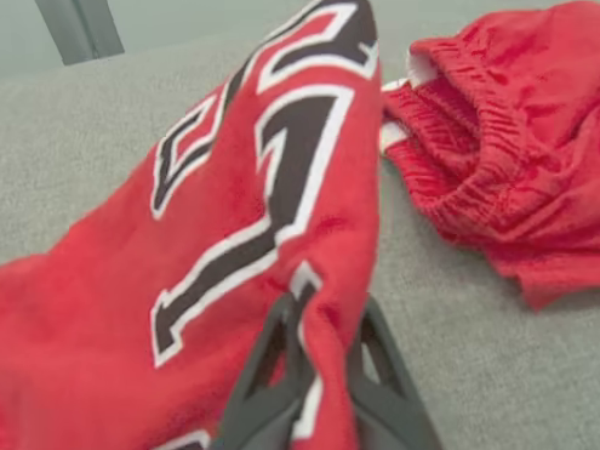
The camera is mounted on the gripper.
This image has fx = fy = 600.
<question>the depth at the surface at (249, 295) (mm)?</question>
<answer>~103 millimeters</answer>
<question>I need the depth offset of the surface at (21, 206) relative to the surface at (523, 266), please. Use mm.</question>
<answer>~73 millimeters</answer>
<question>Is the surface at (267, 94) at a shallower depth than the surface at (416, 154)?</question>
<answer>yes</answer>
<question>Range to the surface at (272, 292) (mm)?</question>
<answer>~100 millimeters</answer>
